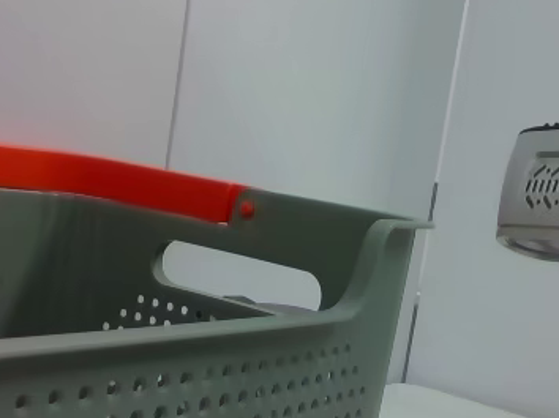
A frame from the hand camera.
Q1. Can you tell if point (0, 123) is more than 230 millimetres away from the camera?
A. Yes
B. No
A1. A

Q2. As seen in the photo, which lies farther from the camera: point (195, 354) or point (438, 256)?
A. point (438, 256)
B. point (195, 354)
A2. A

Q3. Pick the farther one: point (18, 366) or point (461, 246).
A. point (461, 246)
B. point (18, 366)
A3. A

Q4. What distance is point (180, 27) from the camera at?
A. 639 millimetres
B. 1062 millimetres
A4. A

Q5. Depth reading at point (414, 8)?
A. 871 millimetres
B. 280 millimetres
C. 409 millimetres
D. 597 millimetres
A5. A

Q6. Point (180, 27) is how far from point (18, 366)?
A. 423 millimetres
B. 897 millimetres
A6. A

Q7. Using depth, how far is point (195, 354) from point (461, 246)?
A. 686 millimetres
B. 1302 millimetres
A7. A

